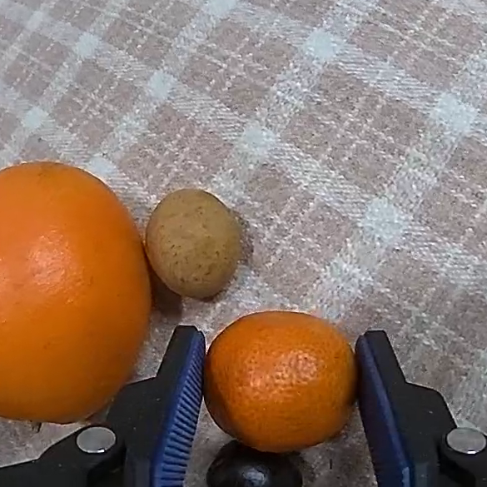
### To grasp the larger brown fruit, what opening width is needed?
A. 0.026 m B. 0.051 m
A.

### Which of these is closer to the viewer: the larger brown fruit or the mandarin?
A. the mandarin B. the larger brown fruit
A.

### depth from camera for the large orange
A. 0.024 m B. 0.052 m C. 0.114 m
C.

